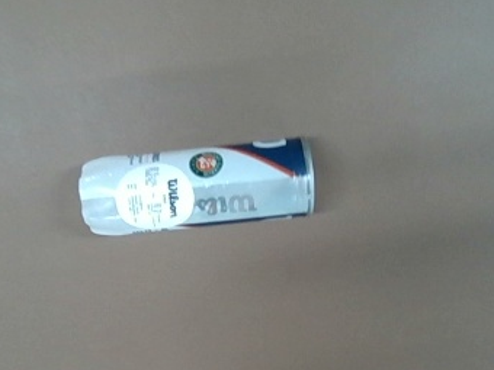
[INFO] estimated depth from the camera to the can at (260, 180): 19.6 inches.
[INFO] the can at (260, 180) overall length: 8.2 inches.
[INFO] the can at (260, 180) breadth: 2.8 inches.
